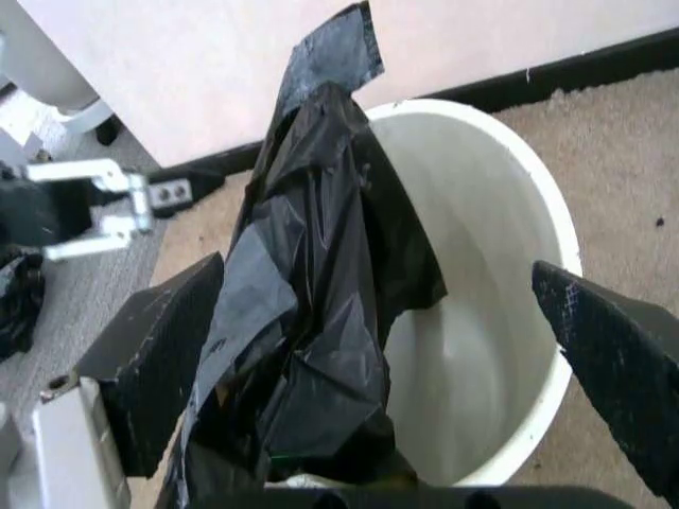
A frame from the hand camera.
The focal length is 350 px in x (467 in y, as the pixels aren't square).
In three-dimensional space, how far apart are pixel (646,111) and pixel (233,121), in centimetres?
Just about 70.7 centimetres.
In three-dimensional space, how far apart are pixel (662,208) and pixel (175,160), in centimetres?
Just about 89.9 centimetres.
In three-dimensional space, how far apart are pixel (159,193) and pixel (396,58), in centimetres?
Just about 47.8 centimetres.
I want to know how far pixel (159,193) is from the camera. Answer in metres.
About 0.205 metres from the camera.
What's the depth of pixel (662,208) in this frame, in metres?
Pixel (662,208) sits about 0.456 metres away.
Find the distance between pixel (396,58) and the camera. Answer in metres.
The depth is 0.575 metres.
